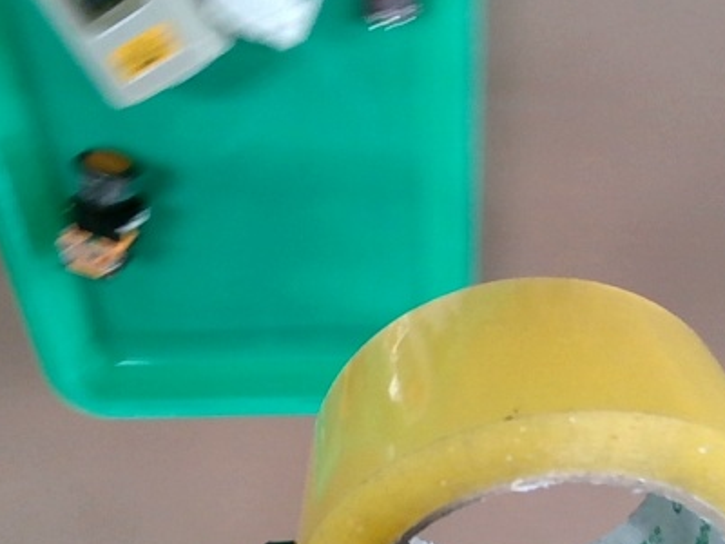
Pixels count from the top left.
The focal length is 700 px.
Taking depth into account, the spot at x=107, y=231 and the tape at x=557, y=434 are 33 cm apart.
The depth of the tape at x=557, y=434 is 12 cm.
The spot at x=17, y=19 lies at roughly 37 cm from the camera.
In this image, the depth of the spot at x=107, y=231 is roughly 39 cm.
Measured from the camera, the green tray at x=283, y=272 is 43 cm away.
Looking at the spot at x=428, y=184 and the spot at x=684, y=383, the camera sits closer to the spot at x=684, y=383.
A straight line from the spot at x=428, y=184 to the green tray at x=283, y=272 would be 10 cm long.
